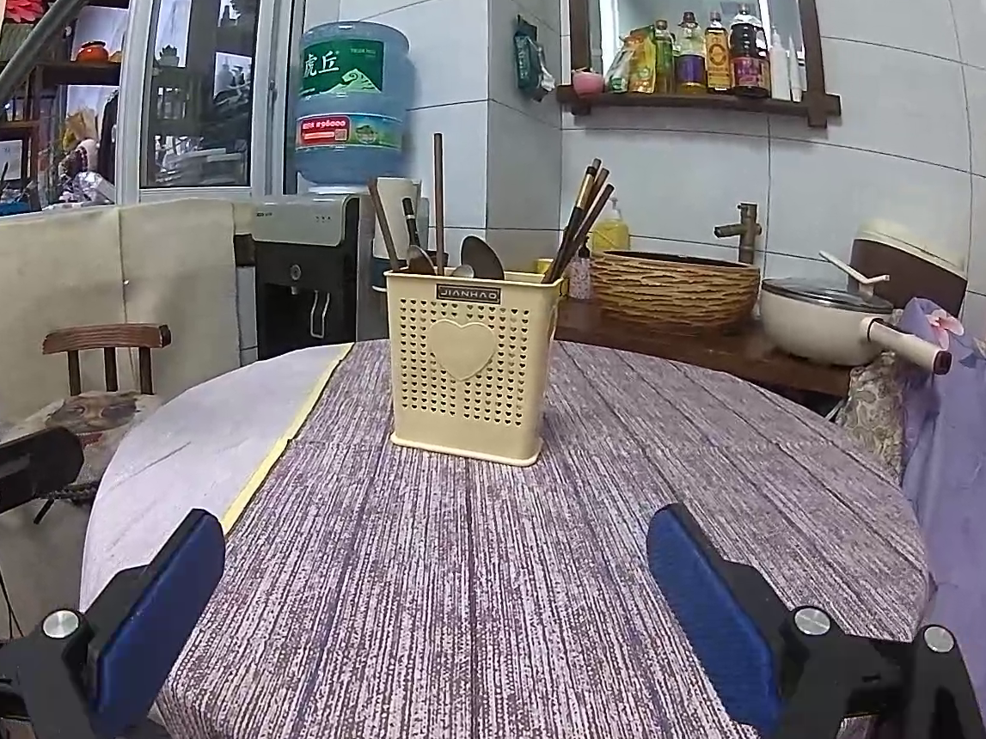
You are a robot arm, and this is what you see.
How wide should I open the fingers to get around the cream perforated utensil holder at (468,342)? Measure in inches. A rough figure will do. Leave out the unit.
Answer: 5
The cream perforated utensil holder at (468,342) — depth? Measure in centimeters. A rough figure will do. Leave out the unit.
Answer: 42
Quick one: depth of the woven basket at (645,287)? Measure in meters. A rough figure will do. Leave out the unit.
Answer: 0.93
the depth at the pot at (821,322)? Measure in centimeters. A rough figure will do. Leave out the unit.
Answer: 70
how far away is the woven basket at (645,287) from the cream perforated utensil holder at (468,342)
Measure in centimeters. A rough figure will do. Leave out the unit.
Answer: 64
